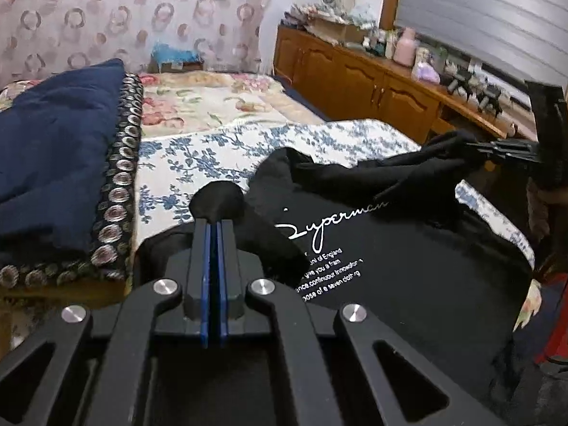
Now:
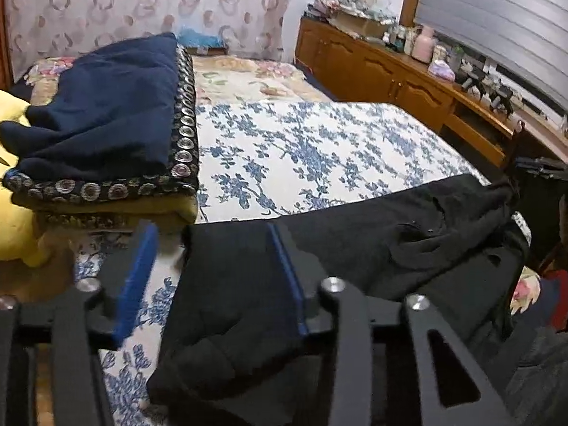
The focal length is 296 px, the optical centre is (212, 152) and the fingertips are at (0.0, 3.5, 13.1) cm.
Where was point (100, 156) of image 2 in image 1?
[12, 238]
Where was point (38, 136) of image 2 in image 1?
out of view
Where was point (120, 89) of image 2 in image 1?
[43, 144]
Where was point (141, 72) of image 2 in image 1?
[70, 118]
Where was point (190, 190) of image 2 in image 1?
[118, 277]
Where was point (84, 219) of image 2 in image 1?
[12, 302]
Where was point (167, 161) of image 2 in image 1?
[87, 243]
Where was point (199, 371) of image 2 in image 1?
out of view
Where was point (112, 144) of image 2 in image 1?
[20, 226]
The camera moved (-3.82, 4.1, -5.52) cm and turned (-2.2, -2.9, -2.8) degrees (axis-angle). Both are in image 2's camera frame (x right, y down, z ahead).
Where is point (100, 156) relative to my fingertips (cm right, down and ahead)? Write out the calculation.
Match in image 1: (12, 238)
Lens distortion: too large to triangulate
Depth by eye ≈ 22.0 cm
Right of the camera ≈ -8.8 cm
Down from the camera ≈ 0.3 cm
Offset = (right, down, depth) − fingertips = (-8.8, 0.3, 22.0) − (0.0, 3.5, 13.1) = (-8.8, -3.2, 8.9) cm
Is that point where the fingertips would close? no
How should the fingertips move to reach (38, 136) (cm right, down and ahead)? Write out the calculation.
Match in image 1: out of view, so can't triangulate
Depth by eye ≈ 22.3 cm
Right of the camera ≈ -15.0 cm
Down from the camera ≈ -1.4 cm
Offset = (right, down, depth) − fingertips = (-15.0, -1.4, 22.3) − (0.0, 3.5, 13.1) = (-15.0, -4.9, 9.2) cm
Is that point where the fingertips would close? no
